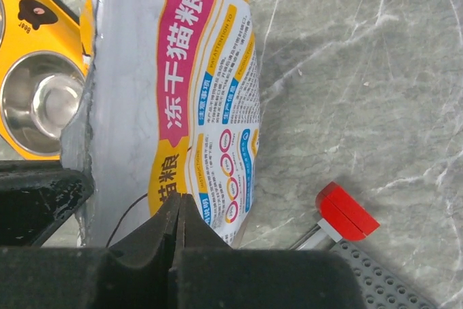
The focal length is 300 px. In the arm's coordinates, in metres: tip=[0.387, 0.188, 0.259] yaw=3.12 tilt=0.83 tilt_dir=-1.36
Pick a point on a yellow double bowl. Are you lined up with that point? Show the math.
Yellow double bowl: at (9, 47)
Spot straight below the gripper: (205, 182)
Error right in the image ≈ -0.296 m
Error up in the image ≈ 0.157 m
Image right, in the arm's axes = (cos(yaw), sin(yaw)) = (cos(3.12), sin(3.12)) = (-1.000, 0.022)
Image up, in the arm's axes = (-sin(yaw), cos(yaw)) = (-0.022, -1.000)
Move = error right * image right + error up * image up = -0.296 * (-1.000, 0.022) + 0.157 * (-0.022, -1.000) = (0.293, -0.164) m
New position = tip + move = (0.387, 0.188) + (0.293, -0.164) = (0.680, 0.024) m
Distance to move = sqrt(0.293^2 + (-0.164)^2) = 0.336 m
Lined up (within 0.02 m)? 0.336 >= 0.02, so no
